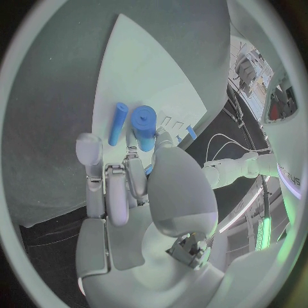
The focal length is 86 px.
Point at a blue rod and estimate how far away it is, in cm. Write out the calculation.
Pixel: (118, 124)
Opposite edges: (112, 145), (123, 103)
Size in pixels = sqrt((123 - 112)^2 + (145 - 103)^2) = 43 px
True size ≈ 4.8 cm
Depth = focal length * true size / size in pixels = 86 * 4.8 / 43 = 9.6 cm
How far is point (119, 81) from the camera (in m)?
0.071
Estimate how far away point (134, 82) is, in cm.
8.2
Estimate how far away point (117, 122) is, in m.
0.091
